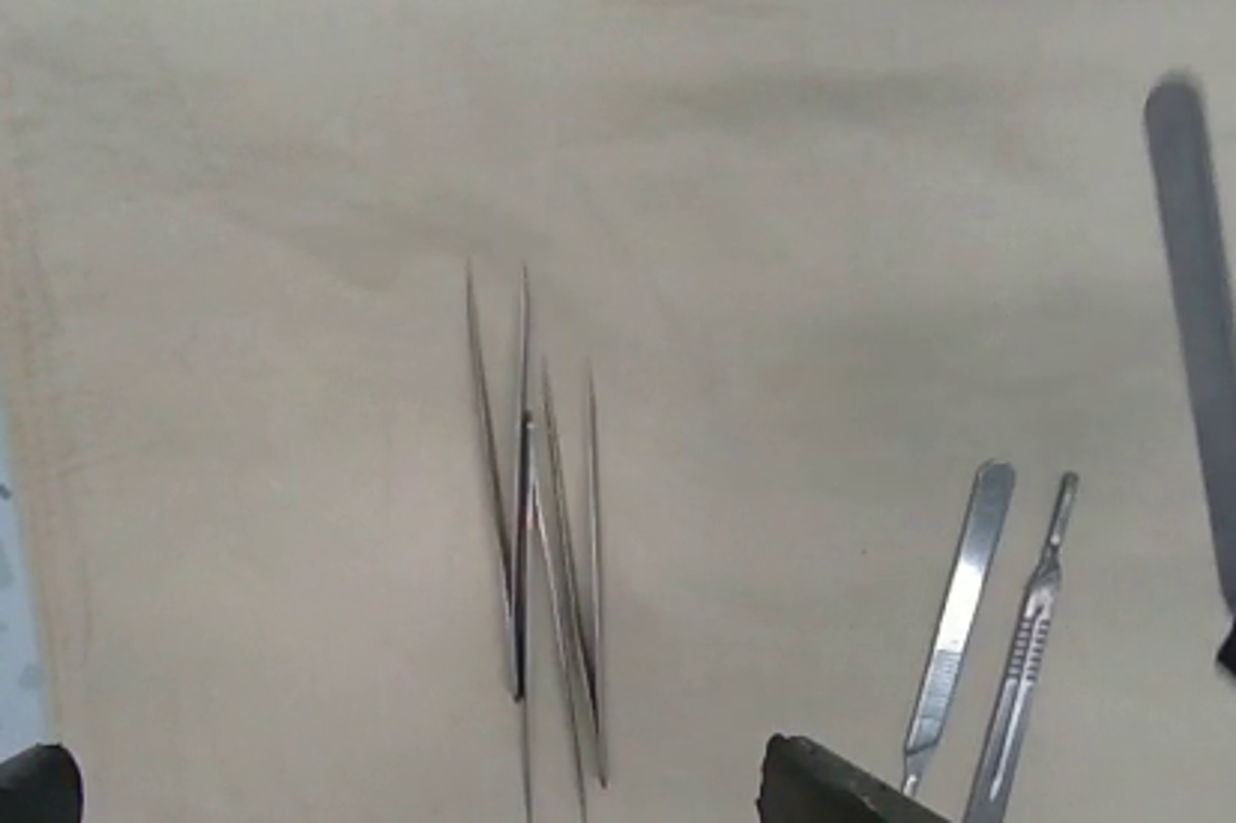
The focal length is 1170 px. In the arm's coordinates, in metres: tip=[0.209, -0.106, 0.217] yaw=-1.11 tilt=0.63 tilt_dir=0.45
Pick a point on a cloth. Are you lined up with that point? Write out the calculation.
Cloth: pixel (821, 193)
Where the gripper would land if lowered vertically: (443, 502)
Error right in the picture ≈ 0.108 m
Error up in the picture ≈ 0.089 m
Picture right, in the arm's axes = (cos(yaw), sin(yaw)) = (cos(-1.11), sin(-1.11)) = (0.445, -0.896)
Picture up, in the arm's axes = (-sin(yaw), cos(yaw)) = (0.896, 0.445)
Move = error right × picture right + error up × picture up = 0.108 × (0.445, -0.896) + 0.089 × (0.896, 0.445) = (0.128, -0.057) m
Target = tip + move = (0.209, -0.106) + (0.128, -0.057) = (0.337, -0.163) m
Distance to move = √(0.128² + (-0.057)²) = 0.140 m
Lined up (within 0.02 m)? 0.140 ≥ 0.02, so no
